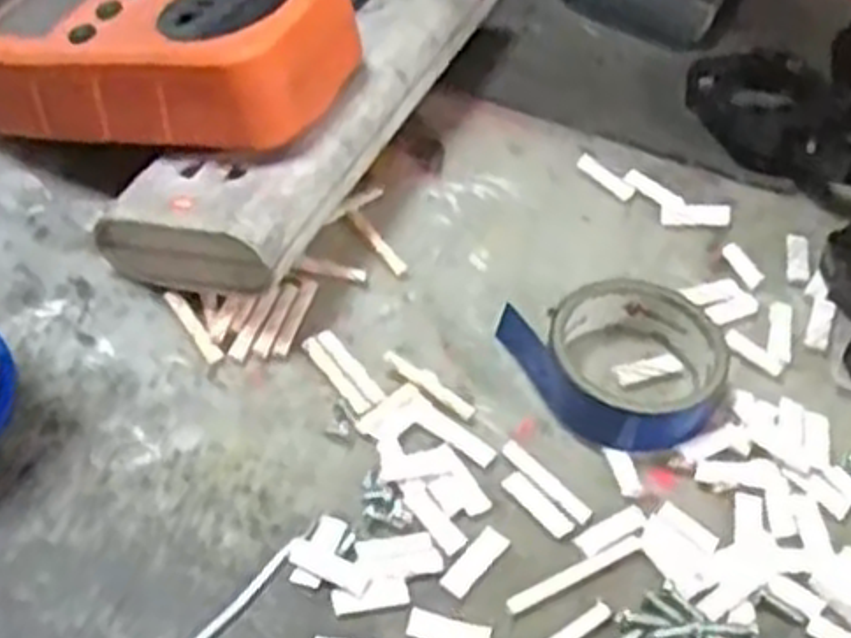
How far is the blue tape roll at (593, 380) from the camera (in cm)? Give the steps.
Edges: (502, 346), (728, 348)
Real size ≈ 6.7 cm
Apparent size = √((728 - 502)² + (348 - 346)²) = 226 px
Focal length ≈ 1160 px
Distance = focal length · real size / apparent size = 1160 · 6.7 / 226 = 34.4 cm
